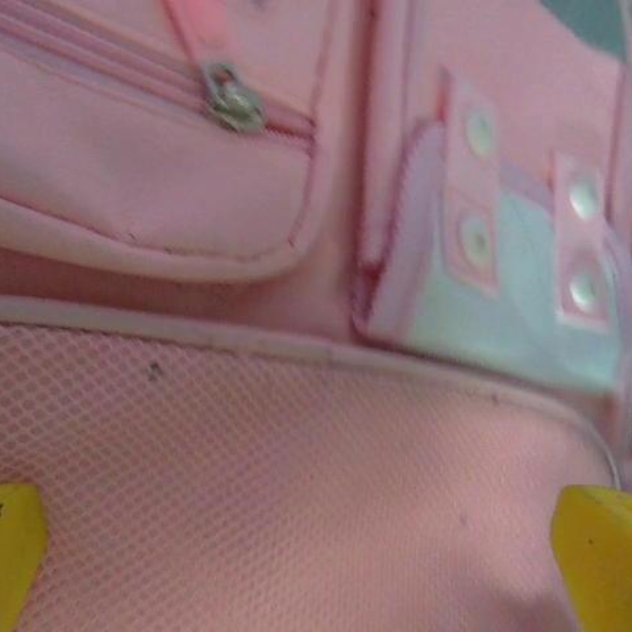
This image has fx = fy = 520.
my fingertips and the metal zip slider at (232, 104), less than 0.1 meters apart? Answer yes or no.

yes

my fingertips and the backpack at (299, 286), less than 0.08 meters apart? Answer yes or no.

yes

